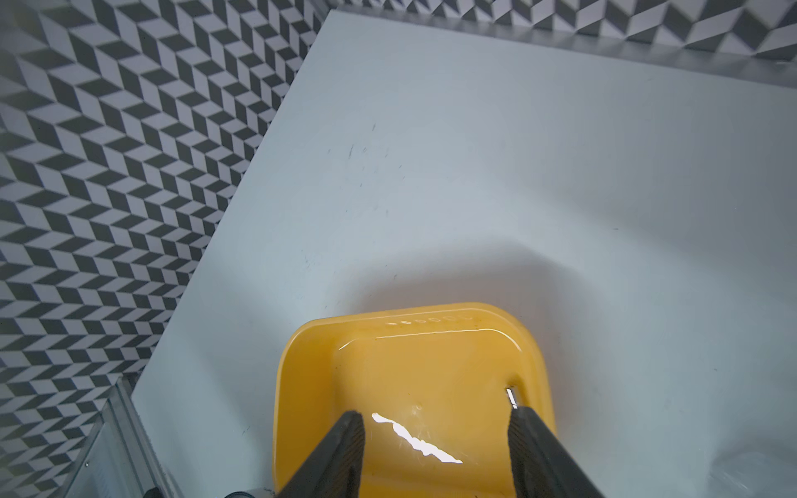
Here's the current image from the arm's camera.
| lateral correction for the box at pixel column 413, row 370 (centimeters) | left 0.1 |
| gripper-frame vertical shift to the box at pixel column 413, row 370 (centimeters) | down 12.7 |
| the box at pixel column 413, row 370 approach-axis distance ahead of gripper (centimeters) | 13.6 |
